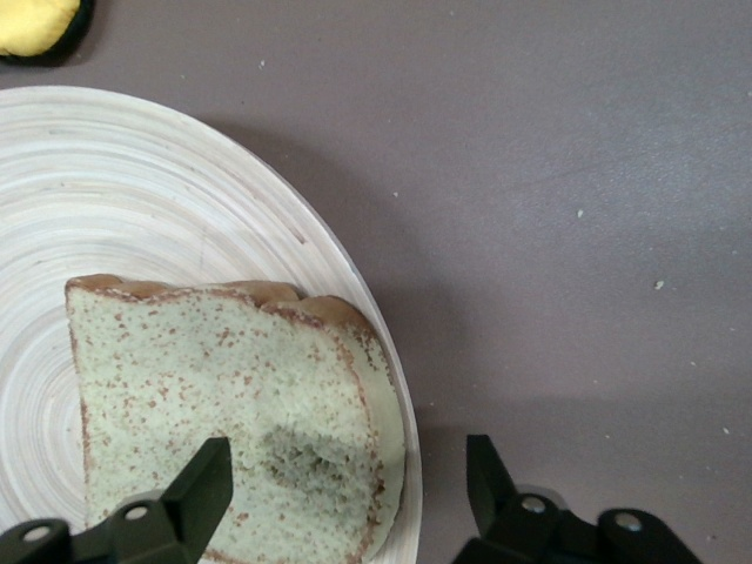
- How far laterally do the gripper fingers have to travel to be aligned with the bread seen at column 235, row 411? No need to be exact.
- From here, 4 centimetres to the left.
